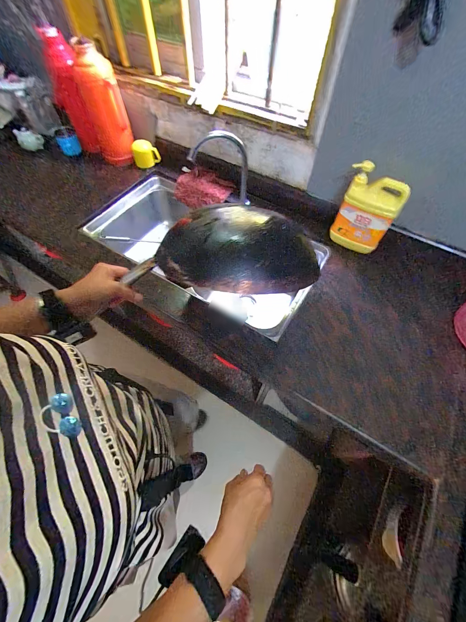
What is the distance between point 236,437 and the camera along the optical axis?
1.259m

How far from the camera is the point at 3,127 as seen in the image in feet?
3.470

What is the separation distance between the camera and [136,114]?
0.932 metres

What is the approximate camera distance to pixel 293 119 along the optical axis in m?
0.734

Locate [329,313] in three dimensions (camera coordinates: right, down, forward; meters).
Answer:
(0.268, 0.008, 0.701)

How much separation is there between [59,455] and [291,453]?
118.8cm

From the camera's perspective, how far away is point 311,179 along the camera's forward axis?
81.6 centimetres

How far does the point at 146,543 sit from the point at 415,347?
71.1cm

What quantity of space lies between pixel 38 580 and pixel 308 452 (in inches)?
47.17

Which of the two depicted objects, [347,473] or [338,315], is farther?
[347,473]

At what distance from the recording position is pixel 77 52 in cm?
78.1

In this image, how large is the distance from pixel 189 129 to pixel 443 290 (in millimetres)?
967

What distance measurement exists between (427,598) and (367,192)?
86.5 cm

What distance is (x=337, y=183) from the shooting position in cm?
79.0

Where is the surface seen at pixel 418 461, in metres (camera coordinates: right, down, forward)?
(0.382, 0.310, 0.523)

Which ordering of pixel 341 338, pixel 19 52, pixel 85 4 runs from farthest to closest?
pixel 19 52 > pixel 85 4 > pixel 341 338

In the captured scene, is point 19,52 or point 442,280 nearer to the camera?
point 442,280

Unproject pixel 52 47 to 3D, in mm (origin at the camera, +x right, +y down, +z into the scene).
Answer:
(-590, -864, 829)

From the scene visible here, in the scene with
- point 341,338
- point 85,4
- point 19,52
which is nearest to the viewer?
point 341,338

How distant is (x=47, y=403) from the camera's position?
0.728ft

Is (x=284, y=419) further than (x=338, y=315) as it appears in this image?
Yes

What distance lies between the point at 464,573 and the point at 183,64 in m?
1.436

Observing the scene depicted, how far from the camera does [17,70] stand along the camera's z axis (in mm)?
951
